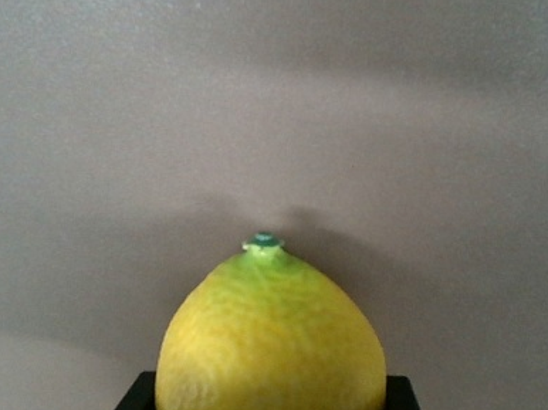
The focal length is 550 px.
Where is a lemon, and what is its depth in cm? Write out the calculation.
Location: (270, 372)
Edges: (156, 387), (384, 387)
Size in pixels = 384 - 156 = 228 px
Real size ≈ 5.4 cm
Depth = focal length · real size / size in pixels = 550 · 5.4 / 228 = 13.0 cm
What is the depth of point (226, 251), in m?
0.163
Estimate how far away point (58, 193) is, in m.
0.159
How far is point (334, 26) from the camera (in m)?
0.137
